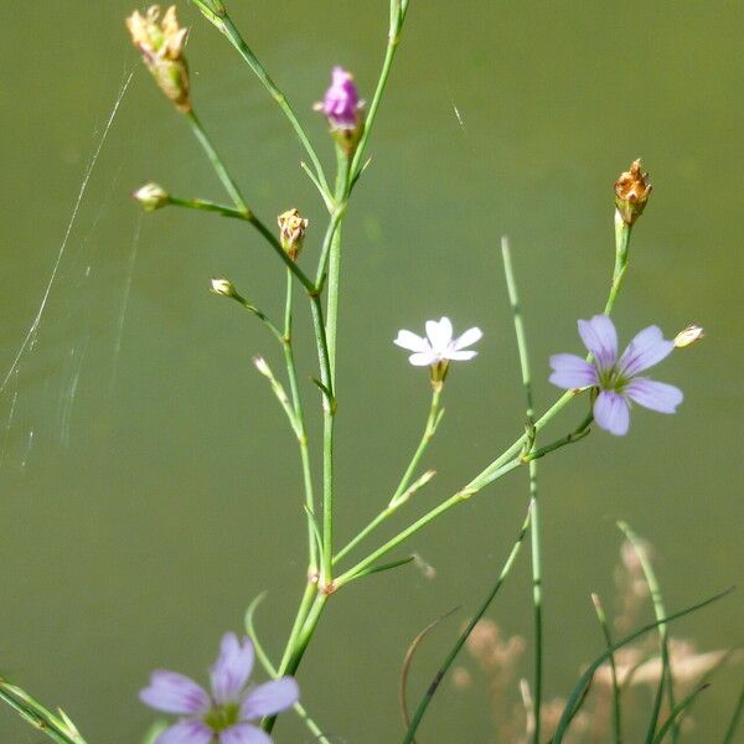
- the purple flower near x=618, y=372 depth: 12 cm
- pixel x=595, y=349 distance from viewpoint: 12 cm
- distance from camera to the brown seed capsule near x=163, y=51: 11 cm
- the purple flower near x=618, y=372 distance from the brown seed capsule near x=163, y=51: 4 cm
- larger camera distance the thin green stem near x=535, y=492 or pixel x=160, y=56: The thin green stem near x=535, y=492
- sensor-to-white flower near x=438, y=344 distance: 14 cm
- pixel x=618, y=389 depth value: 12 cm
